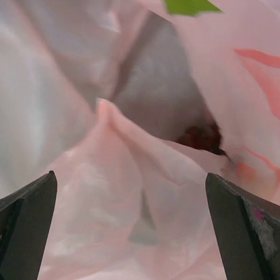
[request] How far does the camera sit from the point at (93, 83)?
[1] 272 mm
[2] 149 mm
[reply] 1
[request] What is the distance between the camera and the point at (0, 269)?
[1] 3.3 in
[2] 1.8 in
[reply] 1
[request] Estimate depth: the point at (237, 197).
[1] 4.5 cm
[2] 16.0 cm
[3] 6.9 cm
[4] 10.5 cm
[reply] 4
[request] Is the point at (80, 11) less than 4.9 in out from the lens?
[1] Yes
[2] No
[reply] 2
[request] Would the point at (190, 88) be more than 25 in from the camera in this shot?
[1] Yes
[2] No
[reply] 2
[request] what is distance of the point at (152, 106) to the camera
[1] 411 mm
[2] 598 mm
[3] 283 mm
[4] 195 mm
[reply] 3
